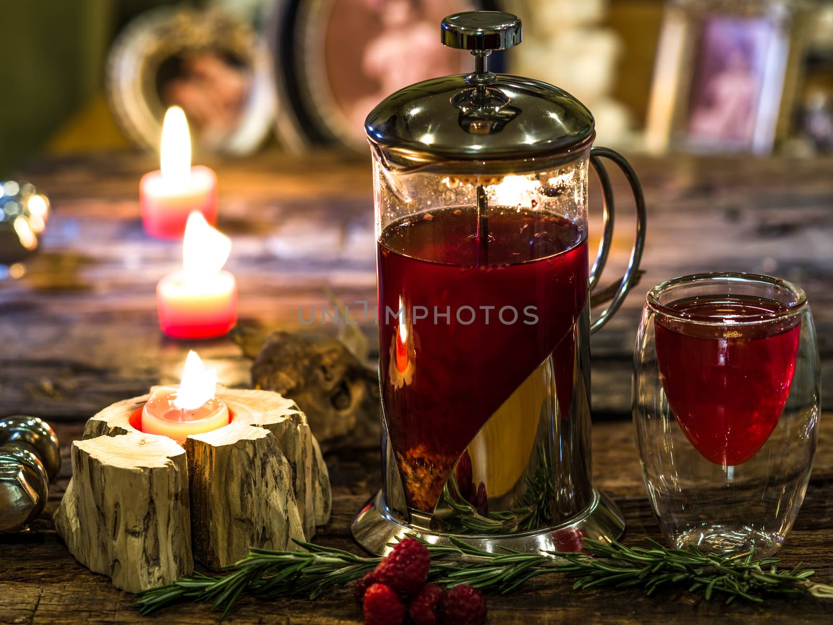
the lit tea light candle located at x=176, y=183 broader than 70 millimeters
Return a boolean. False
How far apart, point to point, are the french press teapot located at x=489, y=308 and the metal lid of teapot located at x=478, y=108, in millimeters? Best guess: 72 millimeters.
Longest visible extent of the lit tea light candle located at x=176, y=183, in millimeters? Estimated 77 millimeters.
